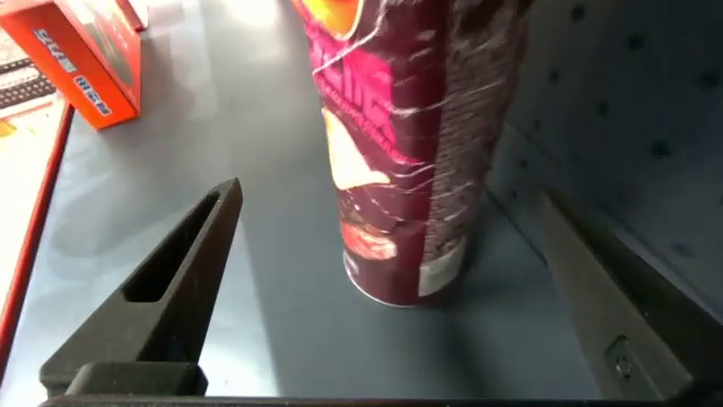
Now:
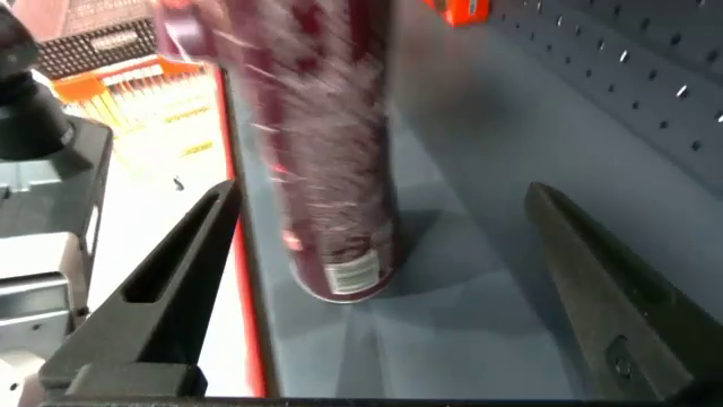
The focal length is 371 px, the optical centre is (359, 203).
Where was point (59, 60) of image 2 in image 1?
out of view
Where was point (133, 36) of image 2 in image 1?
[33, 74]
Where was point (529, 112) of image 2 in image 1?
hidden
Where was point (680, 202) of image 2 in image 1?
[539, 299]
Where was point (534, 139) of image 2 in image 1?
hidden
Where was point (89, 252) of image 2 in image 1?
out of view
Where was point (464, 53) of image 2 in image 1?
hidden
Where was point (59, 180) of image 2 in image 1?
out of view
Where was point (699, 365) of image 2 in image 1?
on the gripper
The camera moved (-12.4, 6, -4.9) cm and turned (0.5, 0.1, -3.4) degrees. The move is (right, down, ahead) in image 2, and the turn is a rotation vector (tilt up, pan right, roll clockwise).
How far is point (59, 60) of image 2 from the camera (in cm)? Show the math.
Match in image 1: out of view, so can't triangulate
Estimated depth ≈ 65.5 cm
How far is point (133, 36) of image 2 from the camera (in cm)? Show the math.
Match in image 1: (33, 74)
Lens distortion: small
Without the rotation = (33, 74) rotated by (-0.5, -0.1, 3.4) degrees = (41, 58)
Parallax in x = 41 - 133 = -92 px
Pixels from centre = 41 - 359 = -318 px
Depth = (focal length · move right - pixels from centre · move ahead) / parallax = (371 · (-12.4) - (-318) · (-4.9)) / (-92) = (-4600.4 - 1558.2) / (-92) = -6158.6 / (-92) = 66.9 cm
